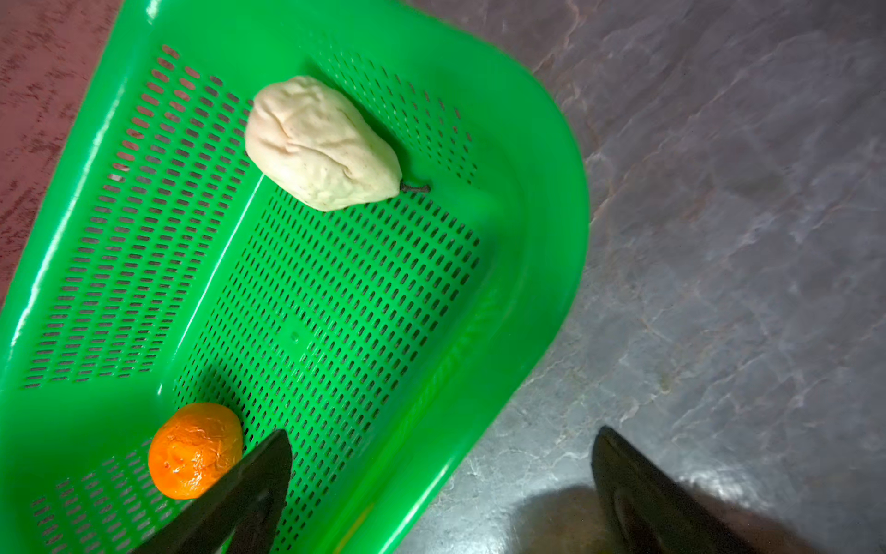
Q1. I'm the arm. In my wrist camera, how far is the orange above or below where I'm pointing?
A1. From the hand camera's perspective, the orange is offset from the gripper centerline by 0.115 m down.

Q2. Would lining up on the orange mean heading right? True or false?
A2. false

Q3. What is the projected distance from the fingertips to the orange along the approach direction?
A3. The forward distance from the fingertips along the approach axis to the orange is 0.079 m.

